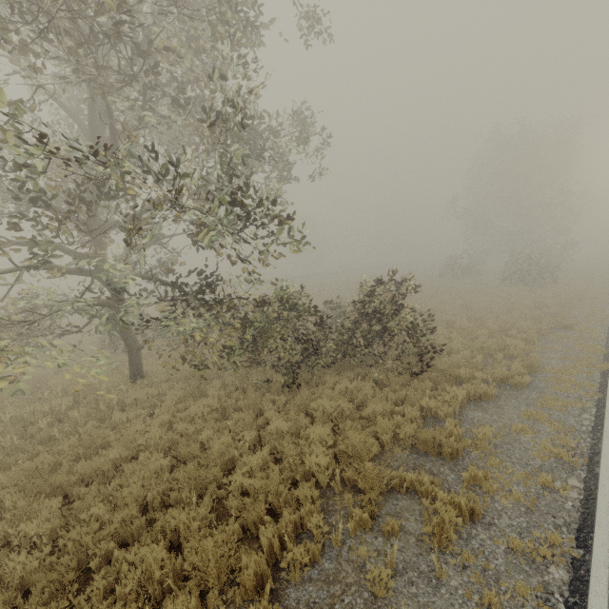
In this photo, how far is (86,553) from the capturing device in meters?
4.98

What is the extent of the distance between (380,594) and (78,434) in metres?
8.79

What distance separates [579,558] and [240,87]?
9471 millimetres

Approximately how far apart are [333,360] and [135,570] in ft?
25.8

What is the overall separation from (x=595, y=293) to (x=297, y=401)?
26.4m

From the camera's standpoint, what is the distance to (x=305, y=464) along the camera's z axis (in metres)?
6.24

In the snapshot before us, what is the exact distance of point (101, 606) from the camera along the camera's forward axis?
415 cm

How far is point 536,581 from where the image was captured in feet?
13.5

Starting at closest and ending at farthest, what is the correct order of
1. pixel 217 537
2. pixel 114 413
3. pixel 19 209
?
pixel 217 537, pixel 114 413, pixel 19 209

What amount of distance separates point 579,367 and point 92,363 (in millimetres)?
14120

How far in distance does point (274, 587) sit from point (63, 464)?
6.11 m

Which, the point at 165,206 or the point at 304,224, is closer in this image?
the point at 165,206

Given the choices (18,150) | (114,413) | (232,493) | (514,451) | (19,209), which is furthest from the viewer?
(19,209)

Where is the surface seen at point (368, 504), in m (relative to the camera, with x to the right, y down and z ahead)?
(1.11, 3.46, 5.26)

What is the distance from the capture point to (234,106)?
4.78 m

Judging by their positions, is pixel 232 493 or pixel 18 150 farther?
pixel 232 493

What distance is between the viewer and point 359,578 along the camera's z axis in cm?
432

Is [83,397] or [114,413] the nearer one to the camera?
[114,413]

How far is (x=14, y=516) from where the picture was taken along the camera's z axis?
562cm

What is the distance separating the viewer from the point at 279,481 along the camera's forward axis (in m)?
5.98

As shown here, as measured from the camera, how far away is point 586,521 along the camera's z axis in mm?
4828

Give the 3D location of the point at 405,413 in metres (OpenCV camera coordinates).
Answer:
(2.69, 2.89, 8.08)
